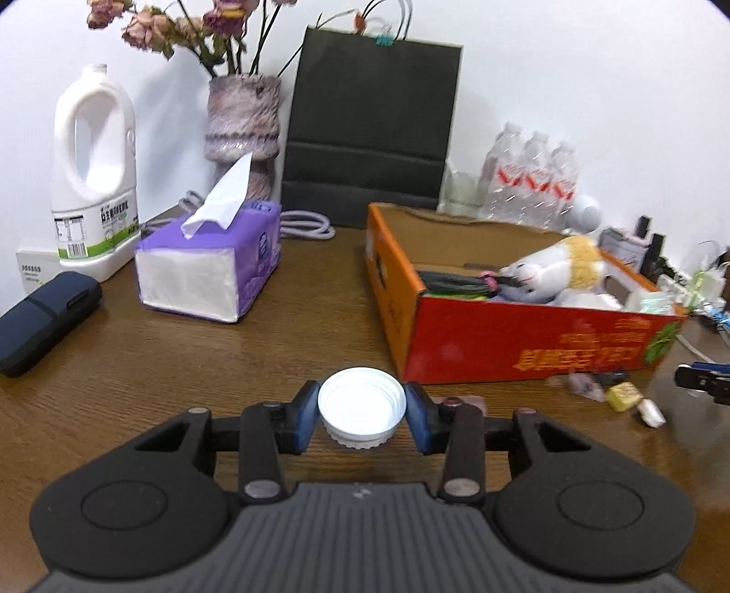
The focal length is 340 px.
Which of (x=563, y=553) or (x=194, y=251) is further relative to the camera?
(x=194, y=251)

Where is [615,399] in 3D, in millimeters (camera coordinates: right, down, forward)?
(212, 79, 221)

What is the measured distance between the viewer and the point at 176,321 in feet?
0.855

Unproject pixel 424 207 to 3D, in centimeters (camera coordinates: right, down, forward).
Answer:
(9.9, -15.9, 53.4)

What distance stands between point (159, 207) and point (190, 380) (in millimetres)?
611

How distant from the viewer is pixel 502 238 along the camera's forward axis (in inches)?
16.70

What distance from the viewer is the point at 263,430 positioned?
0.275ft

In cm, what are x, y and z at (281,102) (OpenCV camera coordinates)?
(-14.5, -36.0, 51.8)

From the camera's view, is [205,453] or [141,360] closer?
[205,453]

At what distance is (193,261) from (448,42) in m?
0.593

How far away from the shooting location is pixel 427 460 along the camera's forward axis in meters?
0.178

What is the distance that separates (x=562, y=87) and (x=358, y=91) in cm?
43.8

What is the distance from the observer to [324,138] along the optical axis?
47.7 cm

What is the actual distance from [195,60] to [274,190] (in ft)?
1.133

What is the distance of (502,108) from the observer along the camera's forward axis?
1.778 feet

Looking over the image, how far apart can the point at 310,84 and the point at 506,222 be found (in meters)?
0.354

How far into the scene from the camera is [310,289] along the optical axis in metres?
0.340

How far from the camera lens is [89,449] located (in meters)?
0.140

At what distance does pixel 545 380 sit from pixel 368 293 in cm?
19.0

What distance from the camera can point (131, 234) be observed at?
33.3cm

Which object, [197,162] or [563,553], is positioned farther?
[197,162]

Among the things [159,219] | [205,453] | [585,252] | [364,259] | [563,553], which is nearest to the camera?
[563,553]

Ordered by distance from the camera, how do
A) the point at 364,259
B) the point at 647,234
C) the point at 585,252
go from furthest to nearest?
the point at 647,234
the point at 364,259
the point at 585,252
